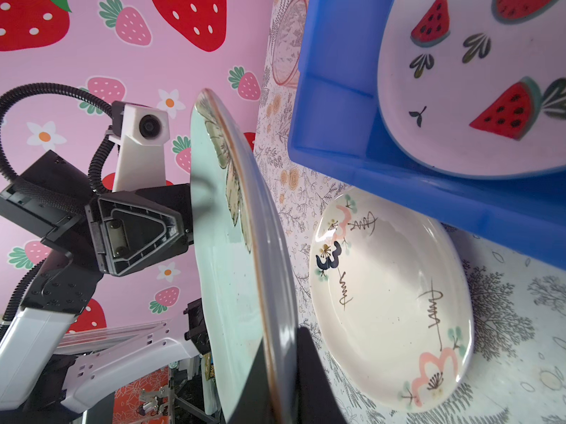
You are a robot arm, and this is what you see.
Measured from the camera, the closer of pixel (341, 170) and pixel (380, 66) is pixel (341, 170).
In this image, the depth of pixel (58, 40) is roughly 18.6 inches.
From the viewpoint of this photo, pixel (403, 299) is 8.9 inches away.
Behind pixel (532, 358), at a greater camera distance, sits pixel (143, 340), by 10.3 inches.
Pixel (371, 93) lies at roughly 9.7 inches from the camera.
